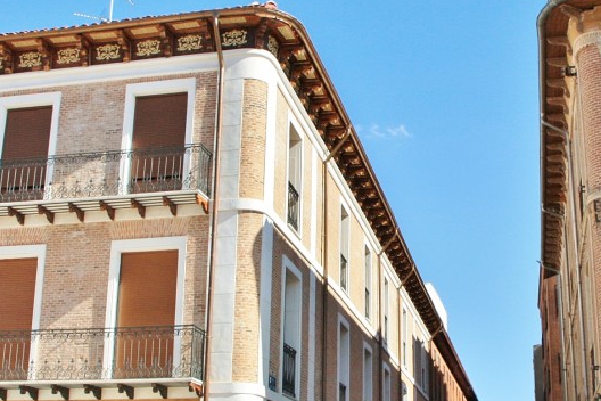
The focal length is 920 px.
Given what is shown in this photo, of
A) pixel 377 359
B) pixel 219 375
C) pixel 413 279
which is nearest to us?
pixel 219 375

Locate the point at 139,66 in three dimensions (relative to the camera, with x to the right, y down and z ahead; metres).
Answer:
(-3.15, -2.62, 18.71)

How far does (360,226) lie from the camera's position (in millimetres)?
27179

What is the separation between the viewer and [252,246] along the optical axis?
55.8 ft

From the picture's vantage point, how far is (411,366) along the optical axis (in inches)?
1396

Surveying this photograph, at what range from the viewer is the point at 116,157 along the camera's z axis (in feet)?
59.6

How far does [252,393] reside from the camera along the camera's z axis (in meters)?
16.0

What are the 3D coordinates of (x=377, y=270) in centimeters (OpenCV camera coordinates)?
(248, 226, 2950)

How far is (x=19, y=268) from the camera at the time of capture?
18189 mm

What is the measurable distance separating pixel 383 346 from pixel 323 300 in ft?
26.4

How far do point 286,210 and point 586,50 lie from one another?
22.2 ft

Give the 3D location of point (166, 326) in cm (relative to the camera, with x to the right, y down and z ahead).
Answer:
(-238, 225, 1655)

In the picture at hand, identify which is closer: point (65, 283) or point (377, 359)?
point (65, 283)

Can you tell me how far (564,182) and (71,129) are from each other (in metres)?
13.6

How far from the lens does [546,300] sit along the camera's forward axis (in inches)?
1925

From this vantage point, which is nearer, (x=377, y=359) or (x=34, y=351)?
(x=34, y=351)

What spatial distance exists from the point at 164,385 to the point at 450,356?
3615 centimetres

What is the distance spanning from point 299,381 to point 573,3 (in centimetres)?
932

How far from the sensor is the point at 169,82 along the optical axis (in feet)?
60.6

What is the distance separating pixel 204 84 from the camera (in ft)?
60.0

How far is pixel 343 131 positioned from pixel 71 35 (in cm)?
718

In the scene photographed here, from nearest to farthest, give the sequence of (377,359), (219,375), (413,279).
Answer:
1. (219,375)
2. (377,359)
3. (413,279)

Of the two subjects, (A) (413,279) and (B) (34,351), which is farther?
(A) (413,279)
